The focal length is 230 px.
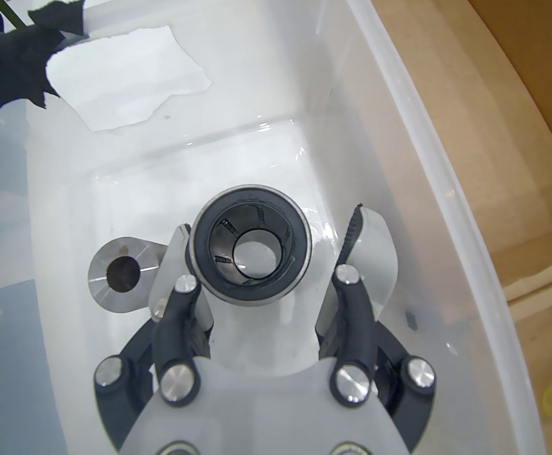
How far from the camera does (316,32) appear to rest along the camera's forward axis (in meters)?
0.114

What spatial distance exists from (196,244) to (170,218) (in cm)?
8.5

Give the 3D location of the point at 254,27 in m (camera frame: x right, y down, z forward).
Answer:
(-0.011, -0.098, 0.109)

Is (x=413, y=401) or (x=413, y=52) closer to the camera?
(x=413, y=401)

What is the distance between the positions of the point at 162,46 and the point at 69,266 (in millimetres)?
161

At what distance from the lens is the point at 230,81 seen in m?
0.137

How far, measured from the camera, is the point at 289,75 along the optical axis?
0.144m

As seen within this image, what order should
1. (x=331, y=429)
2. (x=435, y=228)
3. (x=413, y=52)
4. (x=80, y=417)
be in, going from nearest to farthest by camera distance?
1. (x=331, y=429)
2. (x=435, y=228)
3. (x=80, y=417)
4. (x=413, y=52)

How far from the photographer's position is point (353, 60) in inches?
3.78

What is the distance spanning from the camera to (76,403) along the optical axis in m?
0.150

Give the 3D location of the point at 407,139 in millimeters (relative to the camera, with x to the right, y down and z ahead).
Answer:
(45, -31, 79)

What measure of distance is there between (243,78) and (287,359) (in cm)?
18.2

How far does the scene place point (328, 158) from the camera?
159mm

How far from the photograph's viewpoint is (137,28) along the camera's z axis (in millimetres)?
94

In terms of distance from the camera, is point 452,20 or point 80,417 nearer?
point 80,417

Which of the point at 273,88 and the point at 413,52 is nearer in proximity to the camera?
the point at 273,88

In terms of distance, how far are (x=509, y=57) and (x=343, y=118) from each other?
0.221m

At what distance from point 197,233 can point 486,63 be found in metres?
0.287

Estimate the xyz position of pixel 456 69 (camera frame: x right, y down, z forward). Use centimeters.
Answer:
(15.9, -14.0, 19.0)

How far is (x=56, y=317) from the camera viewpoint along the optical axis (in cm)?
15.8

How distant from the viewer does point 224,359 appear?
15.7 centimetres

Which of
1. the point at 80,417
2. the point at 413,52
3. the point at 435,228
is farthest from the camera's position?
the point at 413,52

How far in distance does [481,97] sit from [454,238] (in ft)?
0.662
